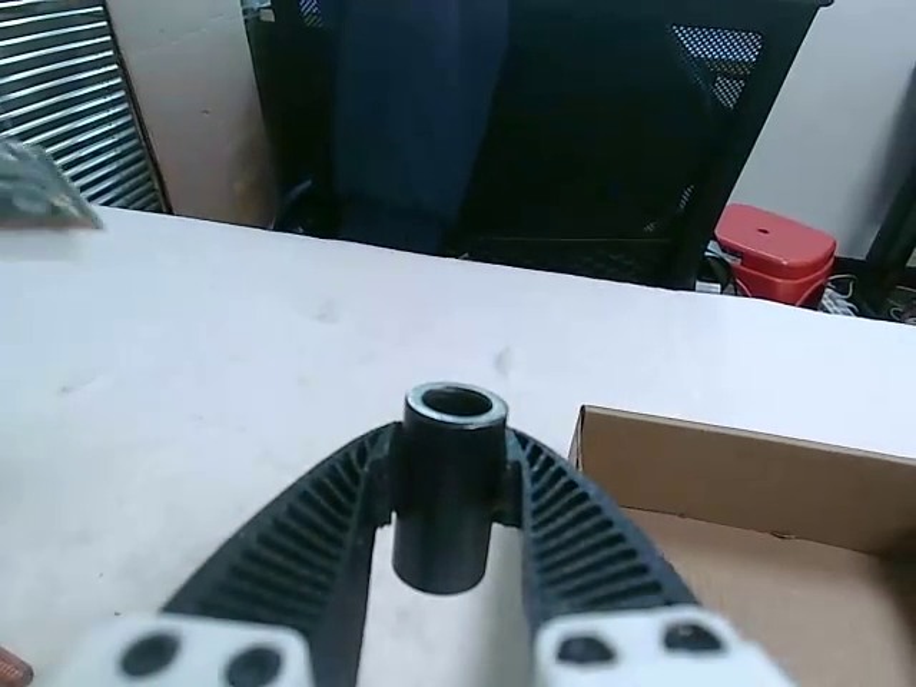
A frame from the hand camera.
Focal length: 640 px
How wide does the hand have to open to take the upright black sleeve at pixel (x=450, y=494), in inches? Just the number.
0.9
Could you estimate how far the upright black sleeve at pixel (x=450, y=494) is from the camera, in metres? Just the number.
0.119
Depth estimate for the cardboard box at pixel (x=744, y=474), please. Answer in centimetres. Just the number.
27.0
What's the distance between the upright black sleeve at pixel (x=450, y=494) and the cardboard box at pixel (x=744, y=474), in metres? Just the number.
0.193
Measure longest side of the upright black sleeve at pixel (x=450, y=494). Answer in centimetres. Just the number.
4.2
